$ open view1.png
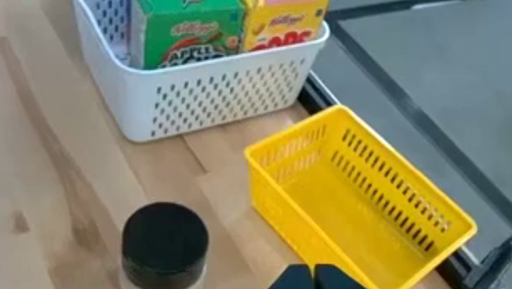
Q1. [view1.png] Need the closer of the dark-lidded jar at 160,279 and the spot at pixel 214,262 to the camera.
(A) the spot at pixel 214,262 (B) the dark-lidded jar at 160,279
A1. B

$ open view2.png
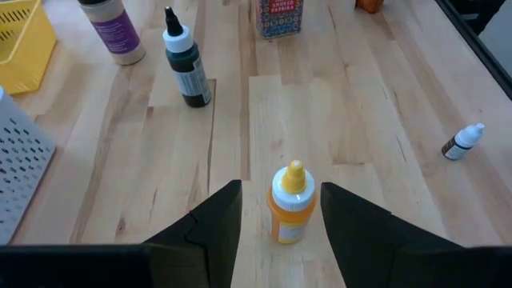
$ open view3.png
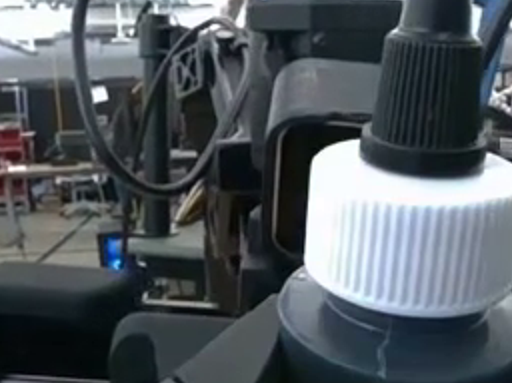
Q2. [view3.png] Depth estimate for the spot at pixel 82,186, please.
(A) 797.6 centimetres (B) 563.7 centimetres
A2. B

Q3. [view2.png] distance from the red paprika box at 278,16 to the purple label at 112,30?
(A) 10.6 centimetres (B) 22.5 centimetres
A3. B

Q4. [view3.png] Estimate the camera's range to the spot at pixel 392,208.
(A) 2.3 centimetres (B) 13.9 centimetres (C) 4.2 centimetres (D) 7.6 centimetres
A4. D

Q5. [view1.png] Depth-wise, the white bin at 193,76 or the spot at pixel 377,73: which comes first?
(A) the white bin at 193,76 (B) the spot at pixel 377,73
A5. A

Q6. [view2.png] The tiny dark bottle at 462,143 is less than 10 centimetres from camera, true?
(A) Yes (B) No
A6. B

